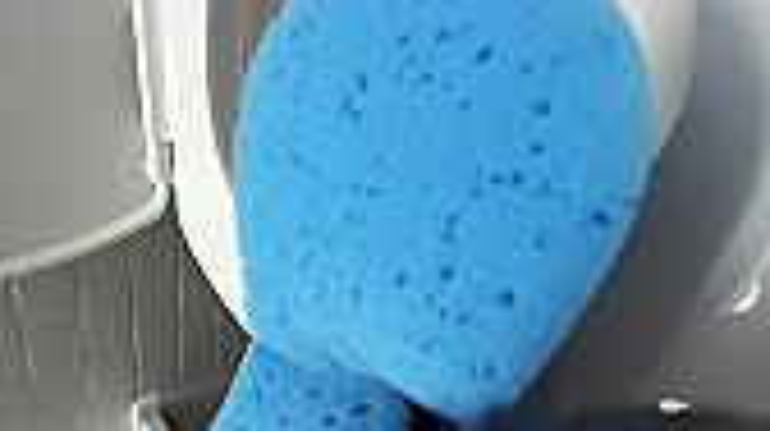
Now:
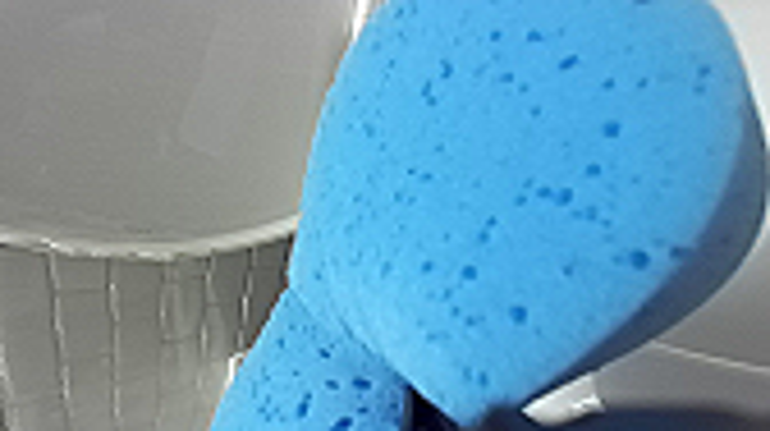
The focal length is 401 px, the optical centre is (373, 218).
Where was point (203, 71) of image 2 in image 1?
out of view
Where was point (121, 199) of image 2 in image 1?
out of view
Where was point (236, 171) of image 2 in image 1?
[21, 178]
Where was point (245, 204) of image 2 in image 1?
[42, 215]
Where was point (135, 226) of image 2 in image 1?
out of view
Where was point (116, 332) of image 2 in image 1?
out of view
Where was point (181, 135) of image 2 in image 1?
out of view
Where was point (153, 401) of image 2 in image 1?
out of view
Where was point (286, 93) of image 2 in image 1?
[69, 82]
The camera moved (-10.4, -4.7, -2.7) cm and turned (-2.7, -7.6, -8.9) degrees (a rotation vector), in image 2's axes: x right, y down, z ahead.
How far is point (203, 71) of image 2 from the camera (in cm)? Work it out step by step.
In image 1: out of view, so can't triangulate
Depth ≈ 35.5 cm
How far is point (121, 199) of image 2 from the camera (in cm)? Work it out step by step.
In image 1: out of view, so can't triangulate
Depth ≈ 36.6 cm
